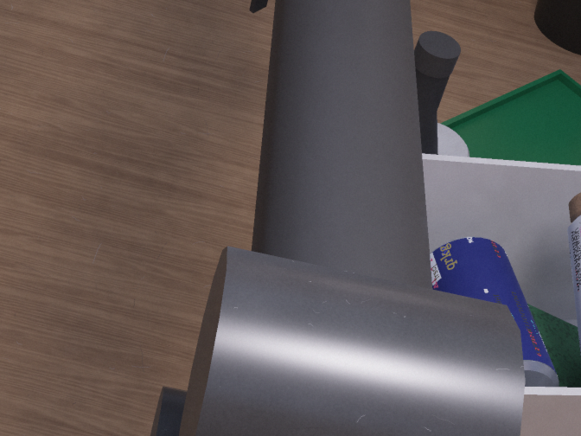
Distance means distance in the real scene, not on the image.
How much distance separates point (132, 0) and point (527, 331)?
0.570m

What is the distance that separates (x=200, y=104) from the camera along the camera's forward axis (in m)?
1.031

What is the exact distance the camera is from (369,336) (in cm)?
29.0

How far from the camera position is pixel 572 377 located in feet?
2.634

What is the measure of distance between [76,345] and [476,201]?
30.6 cm

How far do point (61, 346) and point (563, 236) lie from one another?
1.256 feet

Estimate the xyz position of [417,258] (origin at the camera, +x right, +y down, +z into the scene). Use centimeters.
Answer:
(3.8, 1.2, 33.8)

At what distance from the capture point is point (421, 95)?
2.578ft

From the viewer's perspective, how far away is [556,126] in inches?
44.51

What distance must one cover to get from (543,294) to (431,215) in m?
0.149

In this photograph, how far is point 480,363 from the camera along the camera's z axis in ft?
0.960

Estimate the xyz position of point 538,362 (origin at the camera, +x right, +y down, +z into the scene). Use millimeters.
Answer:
(155, 90, 712)

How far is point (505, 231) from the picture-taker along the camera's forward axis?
2.790 ft

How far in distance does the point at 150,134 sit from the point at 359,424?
0.730 meters

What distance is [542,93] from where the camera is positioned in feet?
3.821

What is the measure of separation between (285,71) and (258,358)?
0.156 metres

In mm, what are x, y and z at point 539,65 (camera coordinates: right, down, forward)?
(265, -162, 1206)

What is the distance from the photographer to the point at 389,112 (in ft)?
1.262
